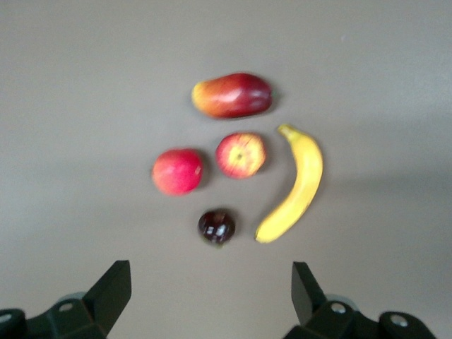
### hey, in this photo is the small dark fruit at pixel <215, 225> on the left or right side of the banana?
left

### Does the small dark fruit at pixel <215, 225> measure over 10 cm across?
no

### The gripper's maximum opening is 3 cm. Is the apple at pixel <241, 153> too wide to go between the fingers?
yes

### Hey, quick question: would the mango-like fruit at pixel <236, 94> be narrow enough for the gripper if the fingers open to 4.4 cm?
no

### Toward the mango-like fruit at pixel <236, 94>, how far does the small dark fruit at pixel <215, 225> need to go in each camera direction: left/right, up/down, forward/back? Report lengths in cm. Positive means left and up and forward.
-3, 19, -5

